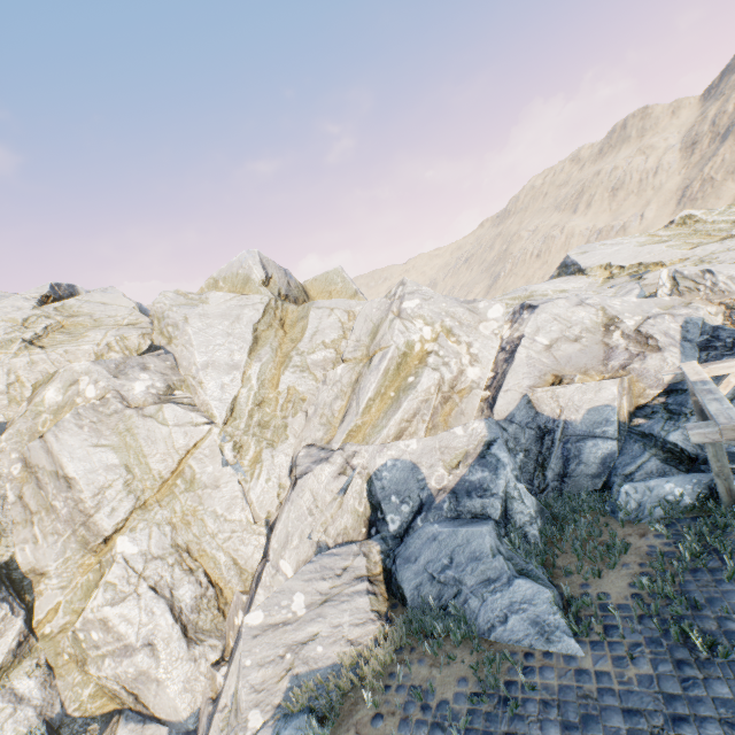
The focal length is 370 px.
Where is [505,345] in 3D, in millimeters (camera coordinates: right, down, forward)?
(5342, -865, 14188)

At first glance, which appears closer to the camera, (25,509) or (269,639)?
(269,639)

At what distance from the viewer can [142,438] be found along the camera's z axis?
15.5 meters

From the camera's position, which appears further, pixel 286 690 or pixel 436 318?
pixel 436 318

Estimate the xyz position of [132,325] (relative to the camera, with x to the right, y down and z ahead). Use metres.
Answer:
(-13.15, -2.35, 20.58)

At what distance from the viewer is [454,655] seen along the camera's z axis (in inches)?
244

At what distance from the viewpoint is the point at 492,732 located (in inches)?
197

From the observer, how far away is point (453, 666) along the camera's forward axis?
610cm

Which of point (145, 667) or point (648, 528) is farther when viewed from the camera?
point (145, 667)

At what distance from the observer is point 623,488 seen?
8.39 metres

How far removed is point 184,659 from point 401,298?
15.6 meters

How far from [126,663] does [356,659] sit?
11.4 metres

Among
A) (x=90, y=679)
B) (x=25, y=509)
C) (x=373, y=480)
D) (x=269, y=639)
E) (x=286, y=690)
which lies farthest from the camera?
(x=25, y=509)

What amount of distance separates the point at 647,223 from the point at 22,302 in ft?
256

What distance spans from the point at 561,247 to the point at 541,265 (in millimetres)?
4988

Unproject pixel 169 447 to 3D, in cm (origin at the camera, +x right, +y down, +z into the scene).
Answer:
(-828, 333, 1535)

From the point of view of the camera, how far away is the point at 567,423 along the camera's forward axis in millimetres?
10820

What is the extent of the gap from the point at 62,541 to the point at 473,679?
1675 centimetres

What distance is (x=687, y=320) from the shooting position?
456 inches

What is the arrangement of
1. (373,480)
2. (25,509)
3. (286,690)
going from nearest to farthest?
(286,690) → (373,480) → (25,509)

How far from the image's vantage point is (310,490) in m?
12.4

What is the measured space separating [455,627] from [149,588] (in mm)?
12358

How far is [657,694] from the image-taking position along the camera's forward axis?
4770mm
